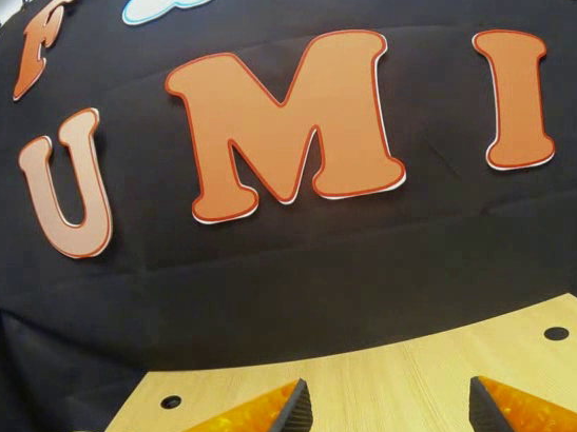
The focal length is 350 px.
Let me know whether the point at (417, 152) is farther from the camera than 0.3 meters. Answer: Yes
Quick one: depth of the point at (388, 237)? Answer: 0.557 meters
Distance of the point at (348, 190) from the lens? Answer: 0.532 meters
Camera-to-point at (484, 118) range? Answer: 0.478 meters
